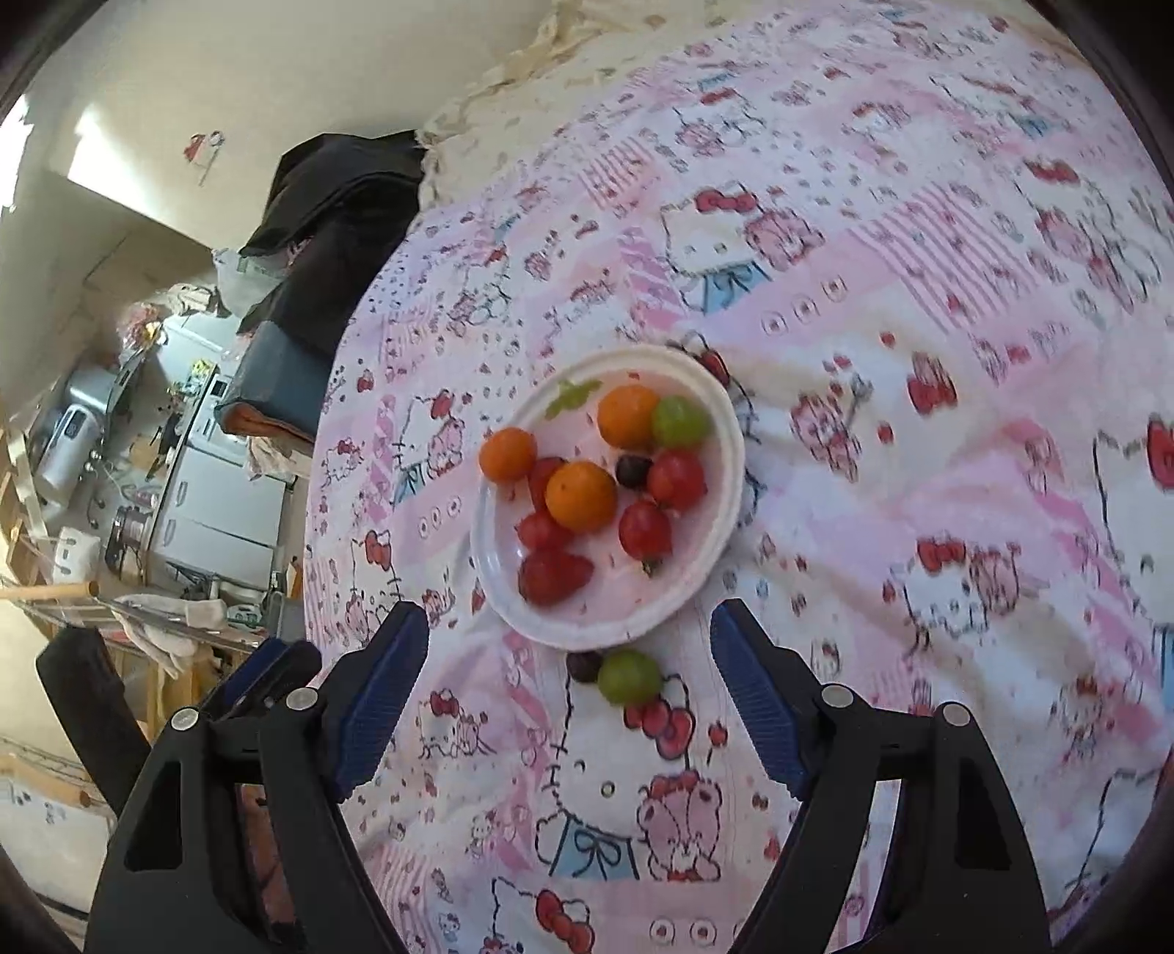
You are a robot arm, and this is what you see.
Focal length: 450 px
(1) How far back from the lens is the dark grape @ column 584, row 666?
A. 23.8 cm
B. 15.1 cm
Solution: A
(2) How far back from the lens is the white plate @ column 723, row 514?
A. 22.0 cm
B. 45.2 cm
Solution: A
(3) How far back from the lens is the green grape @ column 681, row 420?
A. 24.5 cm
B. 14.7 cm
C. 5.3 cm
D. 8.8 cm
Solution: A
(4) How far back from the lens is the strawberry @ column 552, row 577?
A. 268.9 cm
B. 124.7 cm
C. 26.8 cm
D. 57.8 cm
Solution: C
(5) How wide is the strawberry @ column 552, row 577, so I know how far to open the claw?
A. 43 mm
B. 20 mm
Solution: A
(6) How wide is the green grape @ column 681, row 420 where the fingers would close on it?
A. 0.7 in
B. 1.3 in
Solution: B
